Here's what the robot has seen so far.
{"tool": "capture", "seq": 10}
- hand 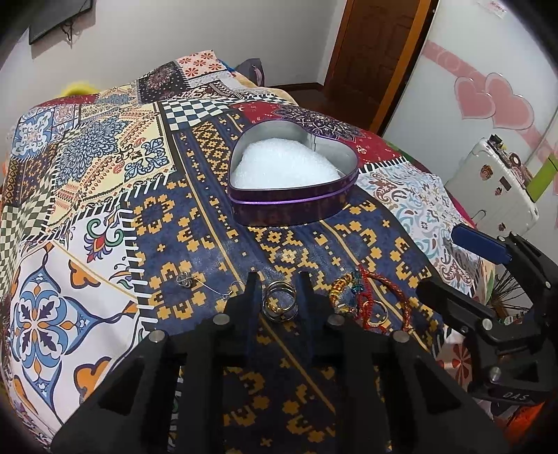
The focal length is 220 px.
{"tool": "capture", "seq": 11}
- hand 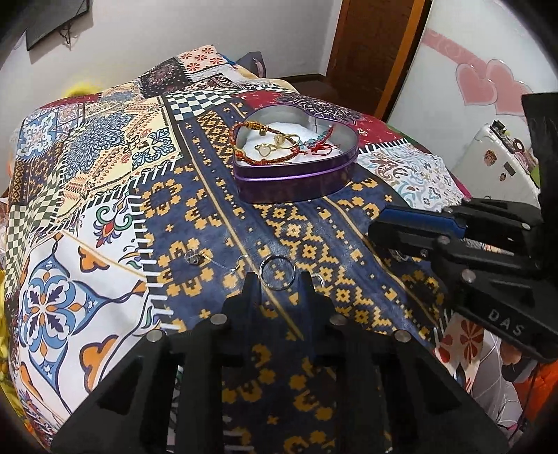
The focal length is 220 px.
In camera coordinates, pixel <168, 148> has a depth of 19.1 centimeters.
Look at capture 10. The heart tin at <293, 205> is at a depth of 13.7 centimeters.
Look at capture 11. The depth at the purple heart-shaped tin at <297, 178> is 13.8 centimeters.
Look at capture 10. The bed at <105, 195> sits 15.5 centimeters from the camera.
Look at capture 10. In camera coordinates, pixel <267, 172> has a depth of 15.7 centimeters.
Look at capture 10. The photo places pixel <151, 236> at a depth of 14.0 centimeters.
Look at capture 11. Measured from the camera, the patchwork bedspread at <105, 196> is 15.5 centimeters away.
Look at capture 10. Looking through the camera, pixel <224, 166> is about 19.0 centimeters away.
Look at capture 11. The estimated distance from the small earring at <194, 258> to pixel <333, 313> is 9.4 centimeters.
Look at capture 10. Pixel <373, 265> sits 13.5 centimeters from the camera.
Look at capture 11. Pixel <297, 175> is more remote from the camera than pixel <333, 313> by 5.6 centimeters.
